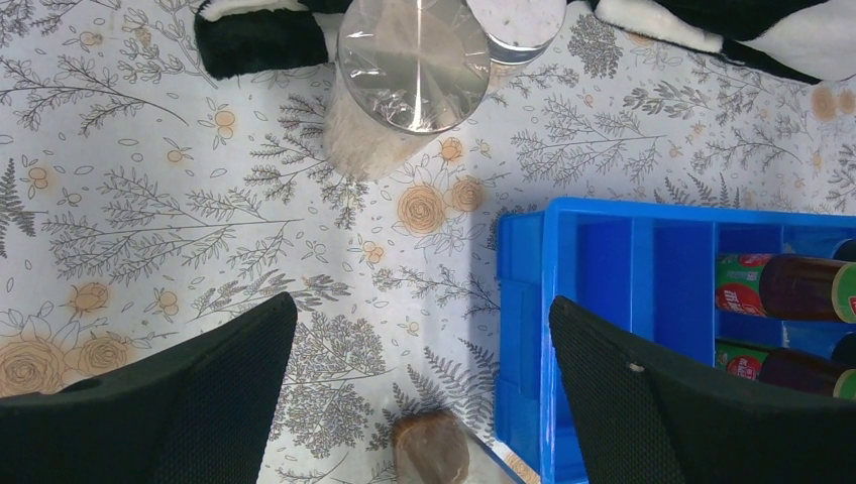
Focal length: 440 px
- Is the blue divided plastic tray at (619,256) located on the left relative to the gripper in this image? Write 1 for yes and 0 for no.
= 0
- Which way must you shift to be aligned with the green-and-red paper label at (738,266): left or right?
= right
- In the approach direction, what's the distance between the fingertips and the sauce bottle at (782,286), in cm? A rough figure will do. Number only.
= 10
- What's the left-right separation from the fingertips to the sauce bottle at (782,286), in cm? A rough figure will do.
= 26 right
